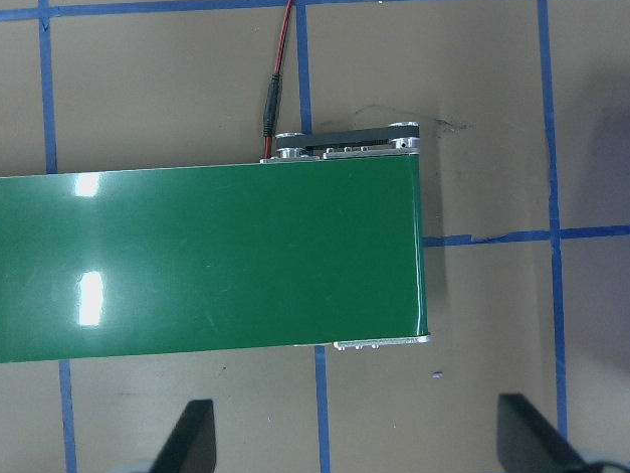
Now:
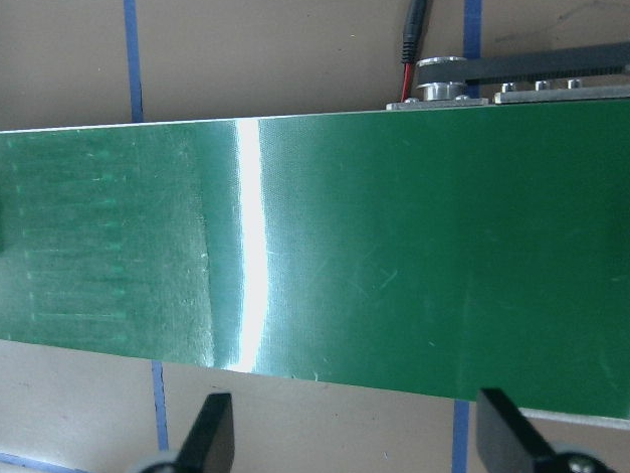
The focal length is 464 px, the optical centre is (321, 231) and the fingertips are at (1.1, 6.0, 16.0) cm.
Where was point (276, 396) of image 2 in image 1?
[178, 391]
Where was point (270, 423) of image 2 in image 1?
[174, 415]
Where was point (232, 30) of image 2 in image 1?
[136, 109]
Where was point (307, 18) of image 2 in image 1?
[195, 105]
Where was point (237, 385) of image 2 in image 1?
[144, 388]
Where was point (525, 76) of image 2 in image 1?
[338, 144]
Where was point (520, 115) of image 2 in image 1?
[337, 165]
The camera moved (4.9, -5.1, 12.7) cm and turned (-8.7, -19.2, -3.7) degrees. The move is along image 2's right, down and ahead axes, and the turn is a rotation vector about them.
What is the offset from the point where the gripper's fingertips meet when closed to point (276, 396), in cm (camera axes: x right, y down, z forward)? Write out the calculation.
In image 1: (178, 391)
Lens distortion: small
Without the rotation = (178, 391) rotated by (8.7, 19.2, 3.7) degrees = (333, 306)
Disparity in y = 306 - 396 = -90 px
Pixels from centre = 306 - 231 = 75 px
Depth = (focal length * move down - pixels from centre * move ahead) / disparity = (464 * (-5.1) - 75 * 12.7) / (-90) = (-2366.4 - 952.5) / (-90) = -3318.9 / (-90) = 36.9 cm
Right of the camera = (x - centre x) * depth / focal length = (276 - 321) * 36.9 / 464 = -3.6 cm
Down from the camera = (y - centre y) * depth / focal length = (396 - 231) * 36.9 / 464 = 13.1 cm
From the fingertips = (right, down, depth) - fingertips = (-3.6, 13.1, 36.9) - (1.1, 6.0, 16.0) = (-4.7, 7.1, 20.9) cm
Would closing now pinch that exact spot? no
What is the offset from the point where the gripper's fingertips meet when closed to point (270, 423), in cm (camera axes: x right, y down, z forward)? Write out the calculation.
In image 1: (174, 415)
Lens distortion: small
Without the rotation = (174, 415) rotated by (8.7, 19.2, 3.7) degrees = (329, 326)
Disparity in y = 326 - 423 = -97 px
Pixels from centre = 326 - 231 = 95 px
Depth = (focal length * move down - pixels from centre * move ahead) / disparity = (464 * (-5.1) - 95 * 12.7) / (-97) = (-2366.4 - 1206.5) / (-97) = -3572.9 / (-97) = 36.8 cm
Right of the camera = (x - centre x) * depth / focal length = (270 - 321) * 36.8 / 464 = -4.0 cm
Down from the camera = (y - centre y) * depth / focal length = (423 - 231) * 36.8 / 464 = 15.2 cm
From the fingertips = (right, down, depth) - fingertips = (-4.0, 15.2, 36.8) - (1.1, 6.0, 16.0) = (-5.1, 9.2, 20.8) cm
Would closing now pinch that exact spot? no
